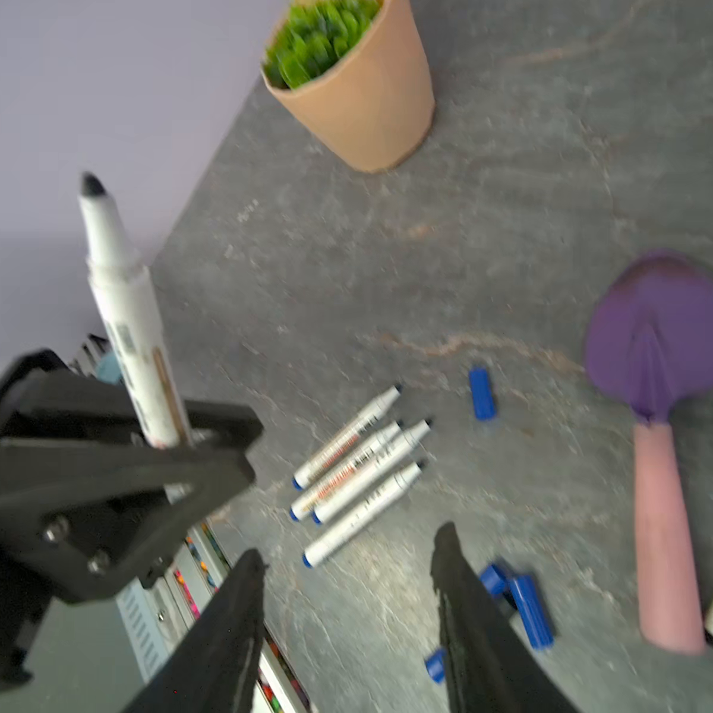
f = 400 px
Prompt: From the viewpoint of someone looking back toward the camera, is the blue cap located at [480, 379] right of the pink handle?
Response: yes

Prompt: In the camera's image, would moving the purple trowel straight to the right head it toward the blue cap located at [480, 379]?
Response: no

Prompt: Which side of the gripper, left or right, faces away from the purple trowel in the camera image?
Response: left

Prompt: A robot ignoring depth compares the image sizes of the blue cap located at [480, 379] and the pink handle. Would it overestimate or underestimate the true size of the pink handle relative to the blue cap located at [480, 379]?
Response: overestimate

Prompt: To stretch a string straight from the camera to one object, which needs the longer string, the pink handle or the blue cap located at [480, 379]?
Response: the blue cap

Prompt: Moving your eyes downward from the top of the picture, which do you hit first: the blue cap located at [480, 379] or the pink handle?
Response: the blue cap

